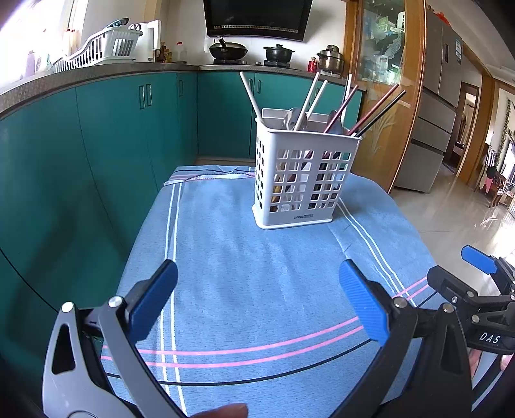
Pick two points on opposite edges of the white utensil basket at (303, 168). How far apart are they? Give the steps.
Actual span ≈ 16.9 cm
Edge pixels: (304, 225), (308, 121)
Span in the image = √((308 - 304)² + (225 - 121)²) = 104 px
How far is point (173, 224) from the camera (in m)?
0.301
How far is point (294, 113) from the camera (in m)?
0.261
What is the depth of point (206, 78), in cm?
120.2
